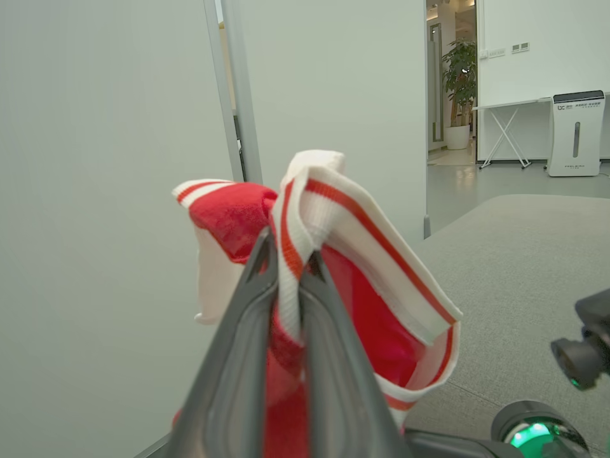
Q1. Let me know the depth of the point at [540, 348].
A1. about 426 millimeters

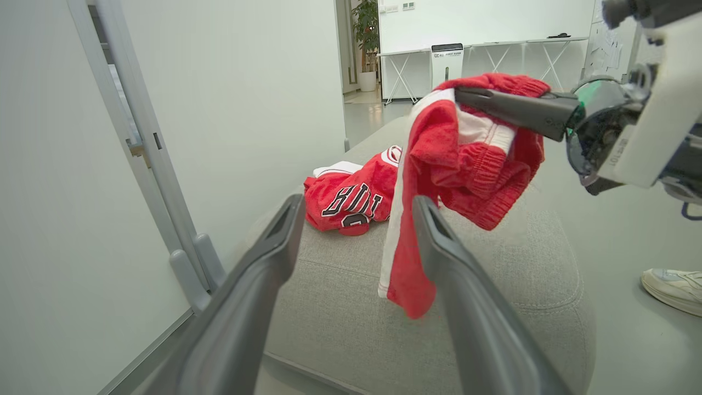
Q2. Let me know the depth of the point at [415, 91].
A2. about 3460 millimeters

